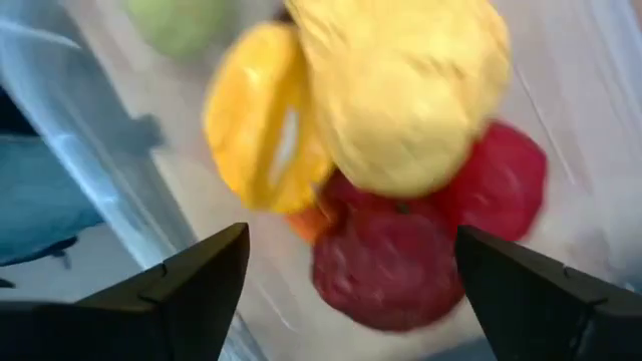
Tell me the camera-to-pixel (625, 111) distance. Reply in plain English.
It's 24.5 centimetres away.
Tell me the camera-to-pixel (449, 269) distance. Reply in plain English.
It's 15.1 centimetres away.
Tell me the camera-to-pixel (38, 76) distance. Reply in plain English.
It's 25.1 centimetres away.
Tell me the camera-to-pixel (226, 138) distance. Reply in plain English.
It's 15.7 centimetres away.
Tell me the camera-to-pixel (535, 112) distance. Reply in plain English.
It's 24.7 centimetres away.
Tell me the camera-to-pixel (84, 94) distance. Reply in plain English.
It's 25.3 centimetres away.
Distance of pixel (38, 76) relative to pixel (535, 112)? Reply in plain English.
Straight line: 38.3 centimetres.
